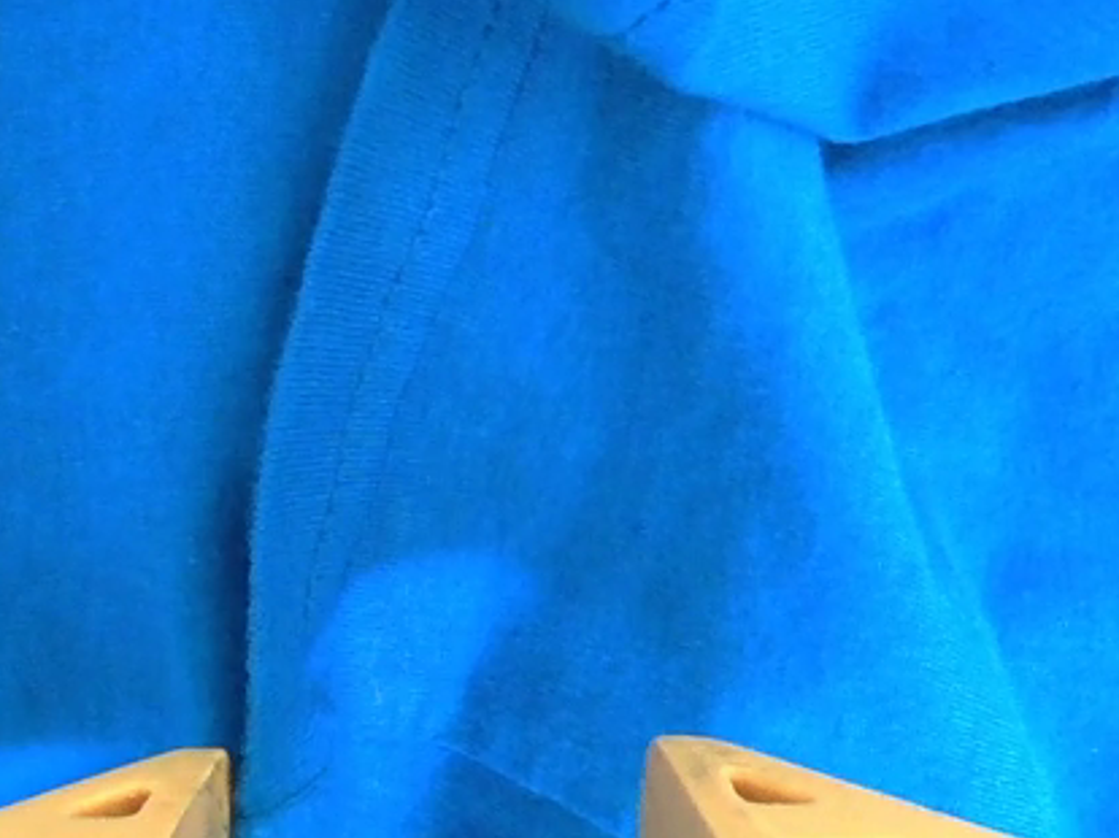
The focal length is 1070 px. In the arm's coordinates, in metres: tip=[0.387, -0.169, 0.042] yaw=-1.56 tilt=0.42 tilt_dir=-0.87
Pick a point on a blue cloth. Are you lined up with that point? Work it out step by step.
Blue cloth: at (420, 279)
Where the gripper would land: (389, 717)
Error right in the picture ≈ 0.005 m
Error up in the picture ≈ 0.044 m
Picture right, in the arm's axes = (cos(yaw), sin(yaw)) = (cos(-1.56), sin(-1.56)) = (0.011, -1.000)
Picture up, in the arm's axes = (-sin(yaw), cos(yaw)) = (1.000, 0.011)
Move = error right * picture right + error up * picture up = 0.005 * (0.011, -1.000) + 0.044 * (1.000, 0.011) = (0.044, -0.005) m
Target = tip + move = (0.387, -0.169) + (0.044, -0.005) = (0.431, -0.174) m
Length of the move = sqrt(0.044^2 + (-0.005)^2) = 0.044 m
Lined up (within 0.02 m)? 0.044 >= 0.02, so no
